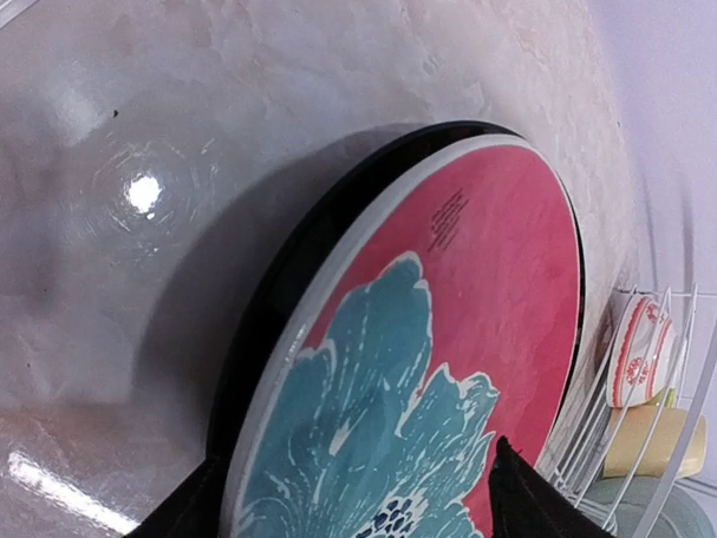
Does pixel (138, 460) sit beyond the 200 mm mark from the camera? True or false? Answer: false
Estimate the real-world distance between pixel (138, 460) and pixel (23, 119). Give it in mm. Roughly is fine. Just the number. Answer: 104
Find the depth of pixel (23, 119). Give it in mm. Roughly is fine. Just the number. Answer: 75
